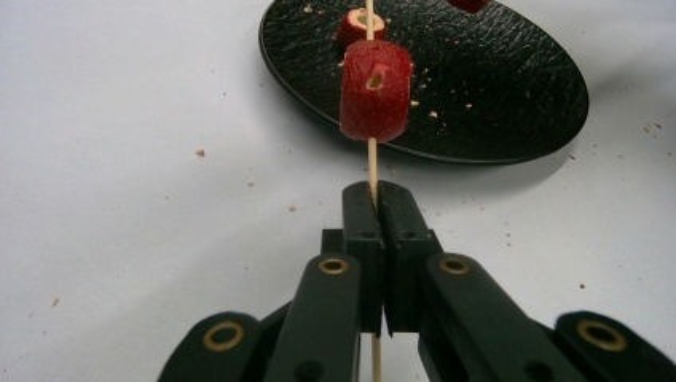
distance from camera to point (597, 123)? Tell me briefly.
Estimated at 23.1 cm.
Tell me the distance from the camera to point (217, 242). Answer in a sentence.
I'd say 14.5 cm.
I'm trying to tell which is farther from the camera, point (27, 83) or point (566, 19). Answer in a sentence.
Point (566, 19), it's more distant.
Depth to point (393, 74), please. Tell me briefly.
8.5 cm from the camera.
depth from camera for point (541, 177)
Tell me briefly.
Roughly 19.3 cm.
quick q: point (560, 257) under 32 cm from the cam? True or false?
true
How far does point (560, 257) sit from point (566, 19)? Answer in a sentence.
They're about 27.9 cm apart.
